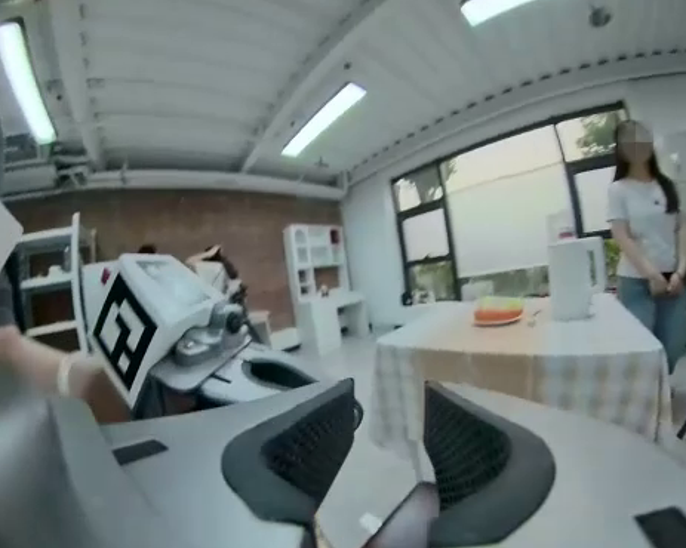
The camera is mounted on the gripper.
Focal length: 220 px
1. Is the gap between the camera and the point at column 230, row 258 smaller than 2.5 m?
no
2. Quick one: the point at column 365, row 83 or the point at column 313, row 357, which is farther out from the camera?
the point at column 313, row 357
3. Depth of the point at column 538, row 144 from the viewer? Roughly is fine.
1.9 m
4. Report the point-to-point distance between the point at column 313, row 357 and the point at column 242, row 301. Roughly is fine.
1.3 m
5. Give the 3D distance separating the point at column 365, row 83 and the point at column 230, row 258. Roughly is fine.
2.8 m
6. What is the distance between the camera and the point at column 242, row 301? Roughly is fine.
2.3 m
